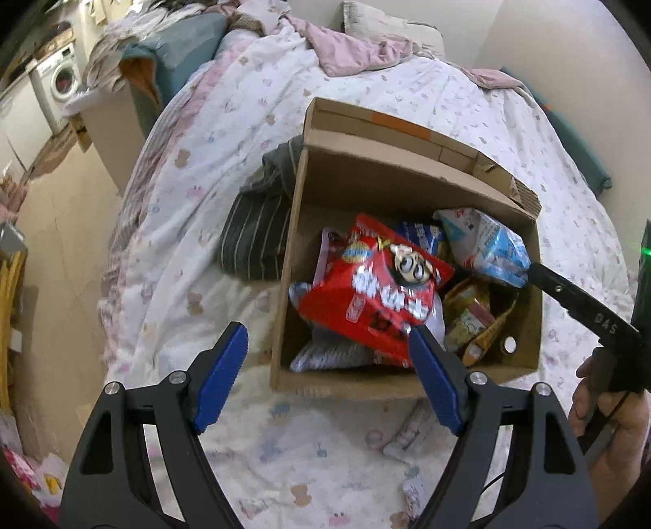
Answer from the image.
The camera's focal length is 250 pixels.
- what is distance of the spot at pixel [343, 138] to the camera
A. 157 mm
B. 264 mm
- B
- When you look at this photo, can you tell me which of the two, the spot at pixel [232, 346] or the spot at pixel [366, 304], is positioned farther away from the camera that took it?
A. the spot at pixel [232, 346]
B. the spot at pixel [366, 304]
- B
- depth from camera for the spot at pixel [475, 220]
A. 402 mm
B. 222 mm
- B
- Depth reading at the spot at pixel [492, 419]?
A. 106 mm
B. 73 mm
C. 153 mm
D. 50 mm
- D
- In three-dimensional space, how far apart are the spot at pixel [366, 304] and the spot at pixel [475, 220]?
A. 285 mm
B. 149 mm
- B
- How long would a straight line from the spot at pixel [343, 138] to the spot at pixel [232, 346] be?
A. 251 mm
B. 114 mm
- A
